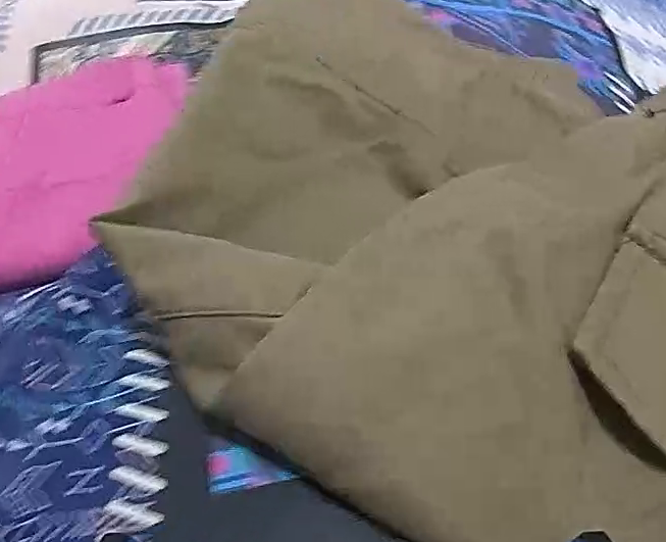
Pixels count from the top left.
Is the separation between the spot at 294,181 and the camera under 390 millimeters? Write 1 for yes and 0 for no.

1

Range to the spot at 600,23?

308 millimeters

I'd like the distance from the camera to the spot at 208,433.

142 millimeters

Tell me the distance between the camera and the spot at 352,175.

178 millimeters

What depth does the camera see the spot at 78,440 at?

145 millimeters

